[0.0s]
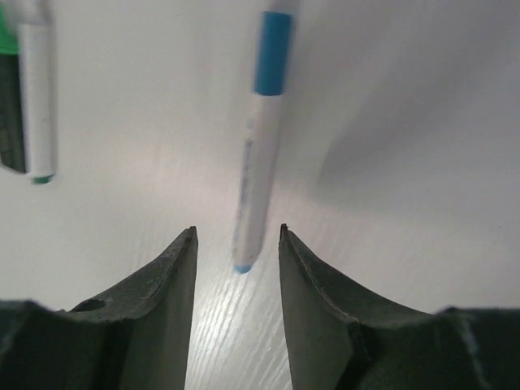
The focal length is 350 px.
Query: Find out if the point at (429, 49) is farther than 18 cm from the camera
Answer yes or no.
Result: no
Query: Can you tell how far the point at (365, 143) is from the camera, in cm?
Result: 14.9
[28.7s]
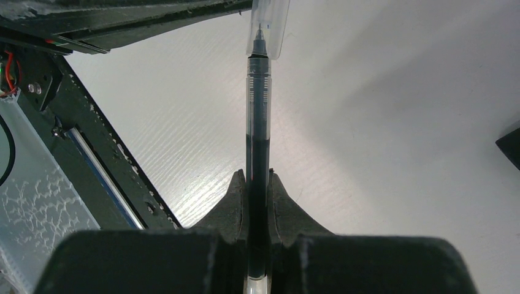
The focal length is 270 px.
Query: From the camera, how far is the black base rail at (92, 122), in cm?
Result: 28.9
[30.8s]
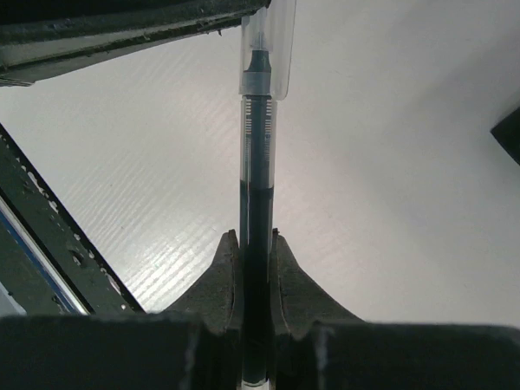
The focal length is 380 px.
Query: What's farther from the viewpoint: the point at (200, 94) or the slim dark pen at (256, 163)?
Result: point at (200, 94)
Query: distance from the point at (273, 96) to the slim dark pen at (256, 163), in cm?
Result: 1.8
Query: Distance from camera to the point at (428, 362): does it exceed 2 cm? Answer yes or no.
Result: yes
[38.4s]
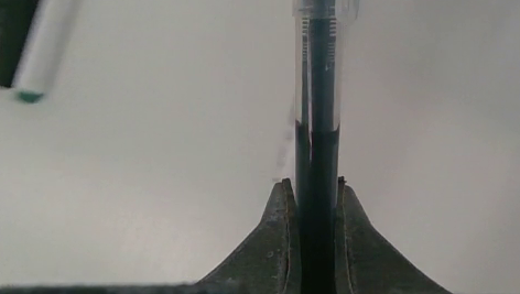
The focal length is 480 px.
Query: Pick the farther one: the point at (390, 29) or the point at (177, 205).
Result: point at (177, 205)
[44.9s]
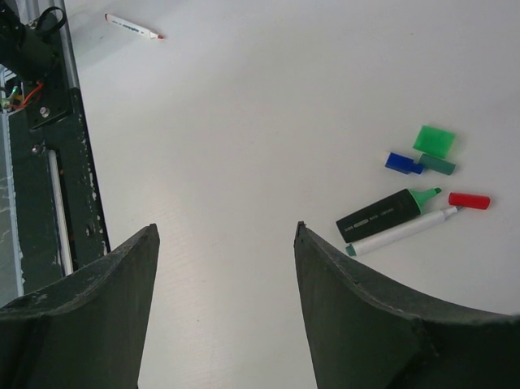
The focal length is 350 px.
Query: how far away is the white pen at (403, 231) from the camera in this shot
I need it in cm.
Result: 33.6
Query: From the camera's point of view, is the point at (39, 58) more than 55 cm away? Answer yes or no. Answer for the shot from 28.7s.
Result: no
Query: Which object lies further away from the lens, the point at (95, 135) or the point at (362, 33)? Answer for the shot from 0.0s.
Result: point at (95, 135)
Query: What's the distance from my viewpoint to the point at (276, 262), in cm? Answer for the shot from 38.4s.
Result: 8.7
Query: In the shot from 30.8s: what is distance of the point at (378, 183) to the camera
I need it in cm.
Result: 18.7
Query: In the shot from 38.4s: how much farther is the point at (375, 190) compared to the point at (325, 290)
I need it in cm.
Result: 13.4
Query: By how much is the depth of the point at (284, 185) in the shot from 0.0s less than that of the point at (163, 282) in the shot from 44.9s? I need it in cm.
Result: 20.6
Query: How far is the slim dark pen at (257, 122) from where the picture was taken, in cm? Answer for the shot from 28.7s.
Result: 10.3
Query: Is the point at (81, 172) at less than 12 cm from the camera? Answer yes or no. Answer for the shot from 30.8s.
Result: no
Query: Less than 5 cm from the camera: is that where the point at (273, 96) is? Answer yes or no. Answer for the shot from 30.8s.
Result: no
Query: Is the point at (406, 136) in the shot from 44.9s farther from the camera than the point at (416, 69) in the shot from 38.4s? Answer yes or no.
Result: yes
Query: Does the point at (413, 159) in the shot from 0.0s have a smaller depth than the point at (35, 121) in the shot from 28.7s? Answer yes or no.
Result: yes
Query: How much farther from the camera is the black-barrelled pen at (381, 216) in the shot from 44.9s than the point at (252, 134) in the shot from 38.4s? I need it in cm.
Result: 10.3
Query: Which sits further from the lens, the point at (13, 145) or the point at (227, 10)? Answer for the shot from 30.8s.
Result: point at (13, 145)
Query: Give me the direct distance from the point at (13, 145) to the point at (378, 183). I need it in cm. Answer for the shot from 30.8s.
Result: 27.3
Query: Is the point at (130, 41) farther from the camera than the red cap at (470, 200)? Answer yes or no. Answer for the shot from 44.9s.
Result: yes
